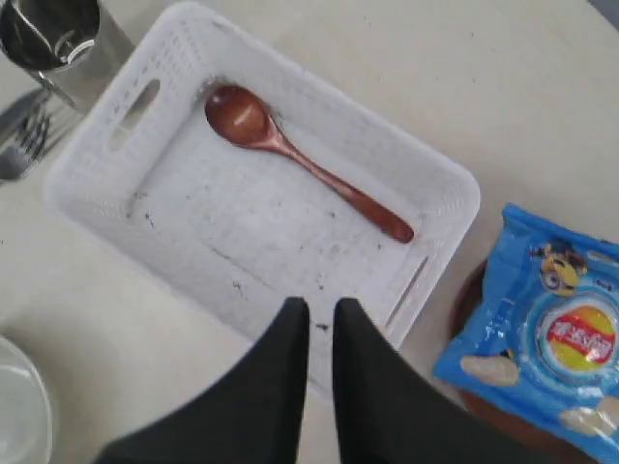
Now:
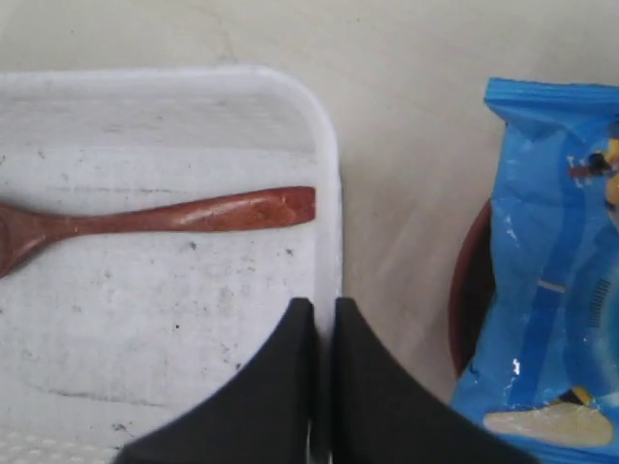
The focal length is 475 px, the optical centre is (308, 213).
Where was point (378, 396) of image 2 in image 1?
on the gripper
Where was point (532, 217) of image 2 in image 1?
[506, 269]
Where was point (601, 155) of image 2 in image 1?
[543, 249]
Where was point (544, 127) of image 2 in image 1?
[522, 231]
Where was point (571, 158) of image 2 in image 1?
[531, 247]
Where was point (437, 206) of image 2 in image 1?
[455, 257]
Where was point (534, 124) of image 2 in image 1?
[518, 229]
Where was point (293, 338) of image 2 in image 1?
on the gripper
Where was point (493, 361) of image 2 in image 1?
[472, 331]
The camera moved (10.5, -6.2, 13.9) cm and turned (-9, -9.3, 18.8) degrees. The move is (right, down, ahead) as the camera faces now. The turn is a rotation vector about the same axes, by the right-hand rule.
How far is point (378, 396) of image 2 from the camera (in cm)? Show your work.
In image 1: it moves with the camera, so can't triangulate
Depth ≈ 7.4 cm
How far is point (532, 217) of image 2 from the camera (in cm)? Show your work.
In image 1: (506, 269)
Lens distortion: small
Corrected for the turn = (506, 269) rotated by (9, 9.3, -18.8) degrees = (600, 111)
Shift in y = 111 − 217 = -106 px
Pixels from centre = 111 − 213 = -102 px
Depth = (focal length × move down − pixels from centre × move ahead) ÷ shift = (475 × (-6.2) − (-102) × 13.9) ÷ (-106) = (-2945 − (-1417.8)) ÷ (-106) = -1527.2 ÷ (-106) = 14.4 cm
